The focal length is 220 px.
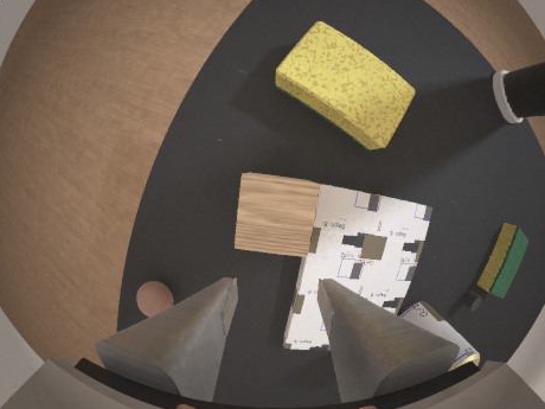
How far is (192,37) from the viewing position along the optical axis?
0.887m

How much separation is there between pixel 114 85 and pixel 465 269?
163.6cm

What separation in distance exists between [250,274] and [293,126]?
0.153 m

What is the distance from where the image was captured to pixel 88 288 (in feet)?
3.744

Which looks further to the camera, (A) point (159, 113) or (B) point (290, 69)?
(A) point (159, 113)

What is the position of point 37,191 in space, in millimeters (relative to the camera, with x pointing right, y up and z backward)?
(-1945, 108, -1026)

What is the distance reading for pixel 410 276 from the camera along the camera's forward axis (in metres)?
0.199

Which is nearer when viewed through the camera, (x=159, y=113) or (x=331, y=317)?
(x=331, y=317)

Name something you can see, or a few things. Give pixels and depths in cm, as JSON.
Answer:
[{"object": "sponge", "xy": [345, 85], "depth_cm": 15.1}, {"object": "ball", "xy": [154, 298], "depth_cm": 18.5}, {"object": "cube", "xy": [275, 213], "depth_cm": 15.1}, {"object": "book", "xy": [356, 256], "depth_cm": 19.4}, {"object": "cap", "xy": [470, 300], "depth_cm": 20.5}]

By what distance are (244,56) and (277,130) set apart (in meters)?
0.088

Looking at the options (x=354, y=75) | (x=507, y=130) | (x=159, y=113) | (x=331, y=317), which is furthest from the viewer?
(x=159, y=113)

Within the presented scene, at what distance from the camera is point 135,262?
0.217 metres

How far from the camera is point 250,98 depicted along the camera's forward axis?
189mm

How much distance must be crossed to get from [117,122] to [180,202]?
1192 millimetres

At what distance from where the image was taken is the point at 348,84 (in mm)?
151

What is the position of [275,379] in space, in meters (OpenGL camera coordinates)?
(0.002, -0.258, -0.246)

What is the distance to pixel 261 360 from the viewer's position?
9.39 inches

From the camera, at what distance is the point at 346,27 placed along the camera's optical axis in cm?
17.3
